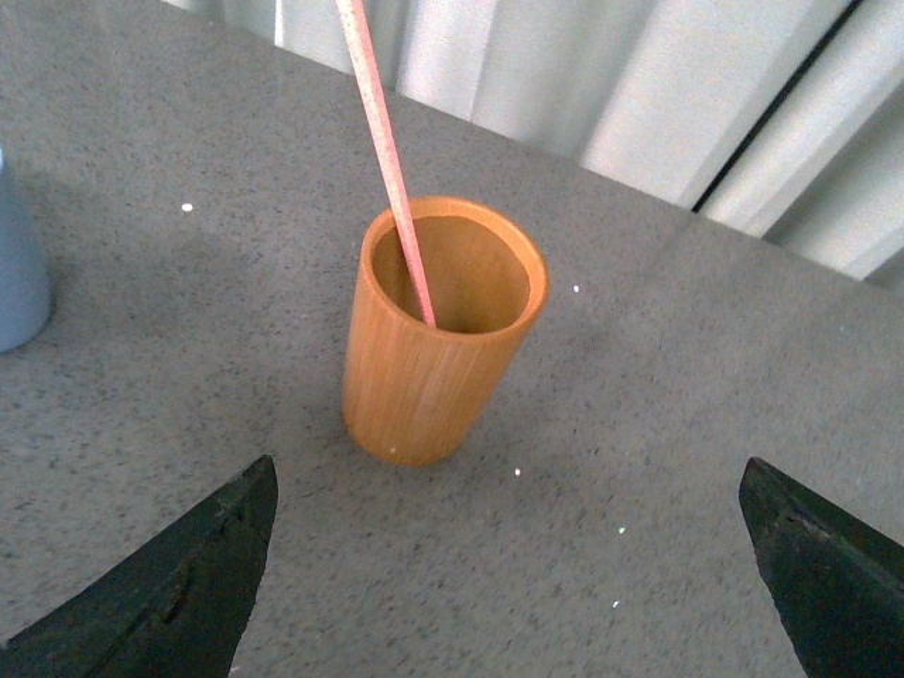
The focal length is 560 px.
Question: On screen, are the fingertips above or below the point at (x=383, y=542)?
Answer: above

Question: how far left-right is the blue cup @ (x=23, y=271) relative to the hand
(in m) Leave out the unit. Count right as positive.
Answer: -0.221

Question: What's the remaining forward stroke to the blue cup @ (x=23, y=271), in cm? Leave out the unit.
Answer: 18.0

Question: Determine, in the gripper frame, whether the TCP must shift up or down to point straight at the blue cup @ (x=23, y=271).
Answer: down

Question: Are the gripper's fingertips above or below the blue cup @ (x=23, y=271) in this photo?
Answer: below

